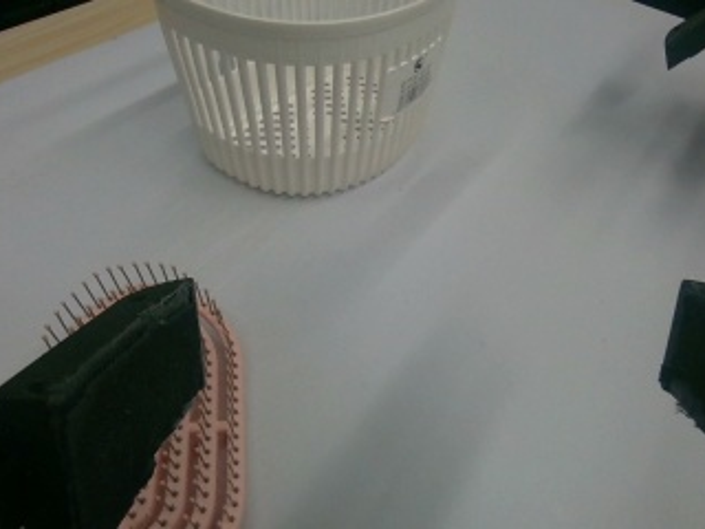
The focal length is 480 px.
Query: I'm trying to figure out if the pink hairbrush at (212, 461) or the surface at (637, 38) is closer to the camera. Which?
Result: the pink hairbrush at (212, 461)
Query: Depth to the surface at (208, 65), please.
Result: approx. 8.3 inches
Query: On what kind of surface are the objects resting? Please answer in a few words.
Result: A plain, pale grey surface
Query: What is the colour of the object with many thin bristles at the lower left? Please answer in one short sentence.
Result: The bristled object is pink.
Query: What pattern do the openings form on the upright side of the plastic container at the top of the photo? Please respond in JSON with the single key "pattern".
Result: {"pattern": "vertical slats"}
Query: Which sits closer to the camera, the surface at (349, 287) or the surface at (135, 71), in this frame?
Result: the surface at (349, 287)
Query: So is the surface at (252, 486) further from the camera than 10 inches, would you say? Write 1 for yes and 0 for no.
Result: 0
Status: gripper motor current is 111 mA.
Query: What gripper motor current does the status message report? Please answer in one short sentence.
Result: The reported gripper motor current is 111 mA.
